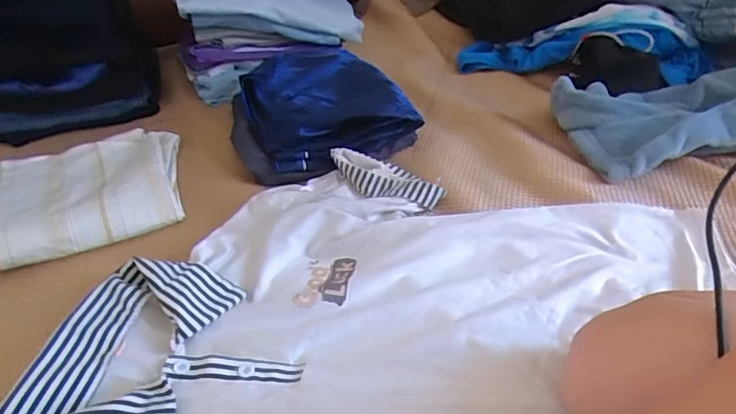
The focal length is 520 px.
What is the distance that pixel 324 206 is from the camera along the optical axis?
0.61 meters

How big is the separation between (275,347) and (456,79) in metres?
0.61

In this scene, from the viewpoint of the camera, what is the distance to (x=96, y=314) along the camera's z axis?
0.51 meters

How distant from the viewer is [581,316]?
20.28 inches

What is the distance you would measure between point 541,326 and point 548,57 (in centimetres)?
56.5

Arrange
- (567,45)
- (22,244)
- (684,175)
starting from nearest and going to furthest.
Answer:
(22,244) < (684,175) < (567,45)

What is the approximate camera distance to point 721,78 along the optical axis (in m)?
0.75

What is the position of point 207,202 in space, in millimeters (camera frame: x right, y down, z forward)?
(-214, -6, 694)

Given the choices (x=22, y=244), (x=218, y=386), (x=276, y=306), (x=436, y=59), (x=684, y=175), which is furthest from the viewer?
(x=436, y=59)

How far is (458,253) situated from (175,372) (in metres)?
0.31

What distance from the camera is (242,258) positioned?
57.9cm

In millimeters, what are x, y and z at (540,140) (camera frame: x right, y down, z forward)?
(248, -95, 749)

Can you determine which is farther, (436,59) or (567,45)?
(436,59)

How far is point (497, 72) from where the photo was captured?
3.016 feet

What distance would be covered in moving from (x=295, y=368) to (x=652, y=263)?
15.41 inches

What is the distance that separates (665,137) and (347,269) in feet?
1.44

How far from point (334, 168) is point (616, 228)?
0.36 meters

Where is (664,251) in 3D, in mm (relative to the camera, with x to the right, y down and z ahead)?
(332, 50, 585)

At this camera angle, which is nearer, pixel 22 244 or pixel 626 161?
pixel 22 244

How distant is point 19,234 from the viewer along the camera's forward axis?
0.59 meters

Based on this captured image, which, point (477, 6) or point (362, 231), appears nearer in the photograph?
point (362, 231)

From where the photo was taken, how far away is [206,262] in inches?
22.35

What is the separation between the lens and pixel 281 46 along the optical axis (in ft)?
3.03
